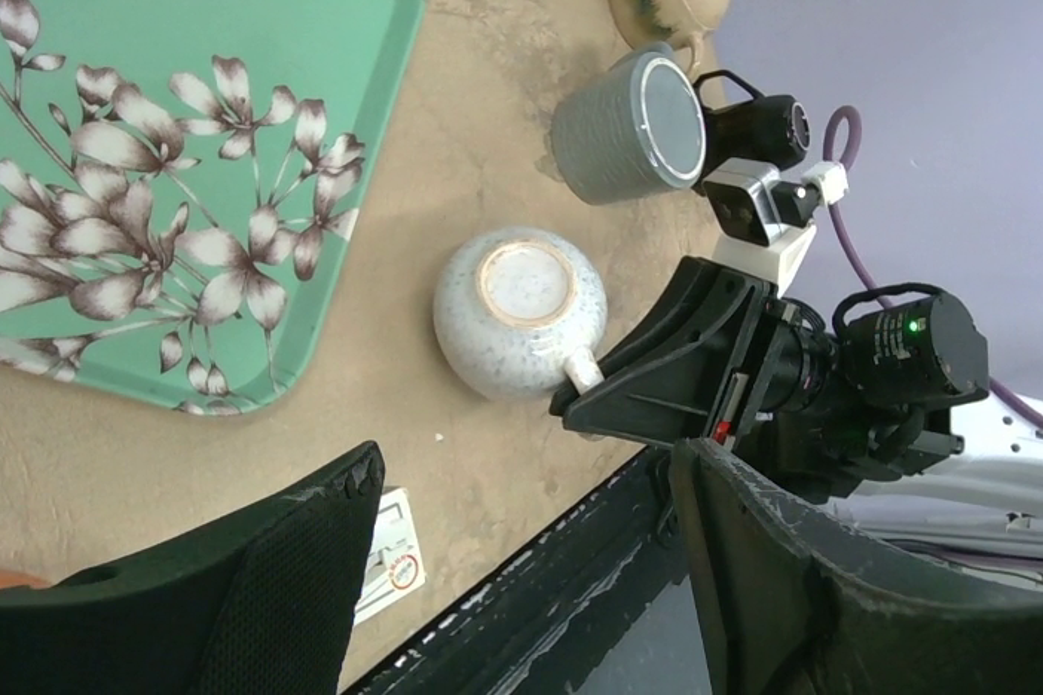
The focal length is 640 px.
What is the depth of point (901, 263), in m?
0.73
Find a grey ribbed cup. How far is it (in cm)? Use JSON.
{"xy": [627, 124], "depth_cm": 44.7}
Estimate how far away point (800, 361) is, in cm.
36.7
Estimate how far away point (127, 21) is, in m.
0.27
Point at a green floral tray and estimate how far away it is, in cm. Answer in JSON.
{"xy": [164, 109], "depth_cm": 28.3}
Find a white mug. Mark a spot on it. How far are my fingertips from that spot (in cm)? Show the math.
Where the fingertips would meet: pixel (540, 452), depth: about 14.8 cm
White mug: pixel (519, 294), depth: about 33.6 cm
Ahead = object depth - fingertip depth = 33.6 - 14.8 = 18.8 cm
Right of the fingertips: about -2.1 cm
Down from the fingertips: about -5.1 cm
Straight-line distance = sqrt(ahead^2 + right^2 + down^2) = sqrt(18.8^2 + (-2.1)^2 + (-5.1)^2) = 19.6 cm
